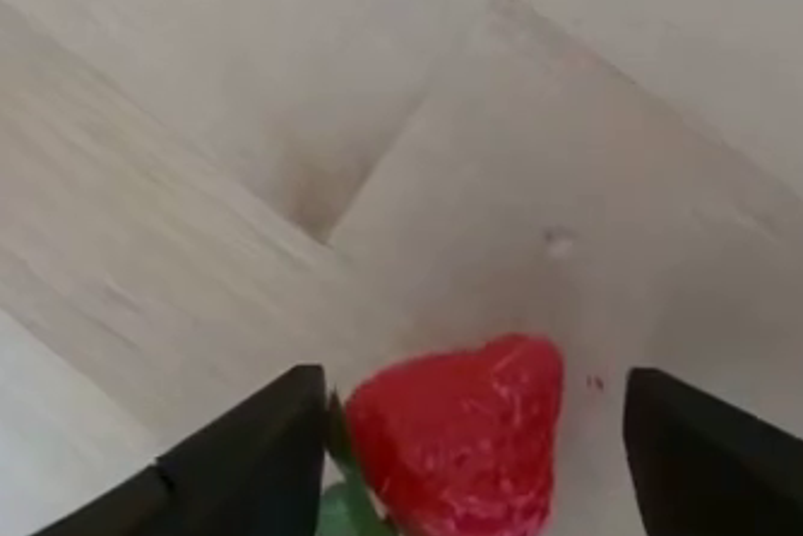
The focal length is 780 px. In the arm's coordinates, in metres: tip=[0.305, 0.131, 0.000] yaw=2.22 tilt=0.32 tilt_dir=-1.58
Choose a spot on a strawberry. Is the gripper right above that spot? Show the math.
Strawberry: at (462, 453)
Going straight down, the gripper lands at: (484, 403)
Gap right in the picture ≈ 0.000 m
Gap up in the picture ≈ -0.002 m
Picture right, in the arm's axes = (cos(yaw), sin(yaw)) = (cos(2.22), sin(2.22)) = (-0.605, 0.797)
Picture up, in the arm's axes = (-sin(yaw), cos(yaw)) = (-0.797, -0.605)
Move = gap right × picture right + gap up × picture up = 0.000 × (-0.605, 0.797) + (-0.002) × (-0.797, -0.605) = (0.002, 0.001) m
Goal = tip + move = (0.305, 0.131) + (0.002, 0.001) = (0.307, 0.132) m
Length of the move = √(0.002² + 0.001²) = 0.002 m
Lined up (within 0.02 m)? 0.002 < 0.02, so yes
